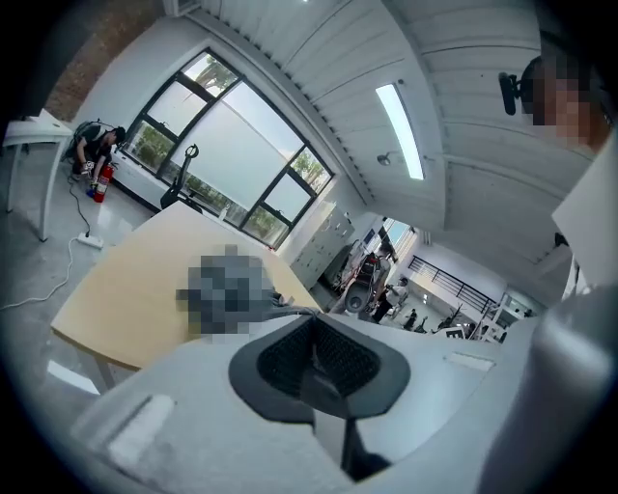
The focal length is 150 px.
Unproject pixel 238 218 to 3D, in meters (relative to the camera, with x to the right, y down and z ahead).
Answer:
(-1.312, -0.463, 2.479)

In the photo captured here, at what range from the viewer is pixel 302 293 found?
915 mm

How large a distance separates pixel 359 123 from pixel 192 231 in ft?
7.878

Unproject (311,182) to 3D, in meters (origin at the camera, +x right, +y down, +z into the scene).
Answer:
(0.011, -1.270, 2.887)

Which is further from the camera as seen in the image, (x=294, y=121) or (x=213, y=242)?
(x=294, y=121)

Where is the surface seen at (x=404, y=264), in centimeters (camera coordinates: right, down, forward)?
(493.6, 111.9, 690.4)

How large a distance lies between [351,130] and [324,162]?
0.928m

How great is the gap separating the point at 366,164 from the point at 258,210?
2232 mm

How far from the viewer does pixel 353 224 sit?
11.768 feet

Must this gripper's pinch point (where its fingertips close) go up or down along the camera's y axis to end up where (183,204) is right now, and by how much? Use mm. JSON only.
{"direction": "up", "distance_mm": 314}

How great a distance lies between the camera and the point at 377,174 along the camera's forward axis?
2508mm

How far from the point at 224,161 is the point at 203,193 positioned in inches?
24.63

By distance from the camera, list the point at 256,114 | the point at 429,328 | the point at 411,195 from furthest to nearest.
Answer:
1. the point at 429,328
2. the point at 411,195
3. the point at 256,114

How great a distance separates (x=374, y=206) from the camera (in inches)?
134.09

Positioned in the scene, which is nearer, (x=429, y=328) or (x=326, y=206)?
(x=326, y=206)

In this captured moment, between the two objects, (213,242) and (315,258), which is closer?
(213,242)

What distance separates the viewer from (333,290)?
11.443 ft

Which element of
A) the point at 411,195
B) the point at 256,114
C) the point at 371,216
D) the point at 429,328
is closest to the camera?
the point at 256,114

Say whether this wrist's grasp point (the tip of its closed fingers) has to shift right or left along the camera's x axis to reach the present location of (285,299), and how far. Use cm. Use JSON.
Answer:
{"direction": "left", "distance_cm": 13.3}

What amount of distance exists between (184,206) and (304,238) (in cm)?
199.7

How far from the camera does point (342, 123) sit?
1900 millimetres

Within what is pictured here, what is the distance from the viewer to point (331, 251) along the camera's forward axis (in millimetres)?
2924

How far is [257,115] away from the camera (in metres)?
1.865

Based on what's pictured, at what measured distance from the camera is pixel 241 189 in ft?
7.517

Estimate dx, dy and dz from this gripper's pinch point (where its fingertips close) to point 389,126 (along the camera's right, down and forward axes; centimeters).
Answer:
(100.3, -156.0, 132.3)

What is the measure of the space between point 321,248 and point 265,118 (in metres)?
2.540

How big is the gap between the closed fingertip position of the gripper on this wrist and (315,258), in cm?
266.1
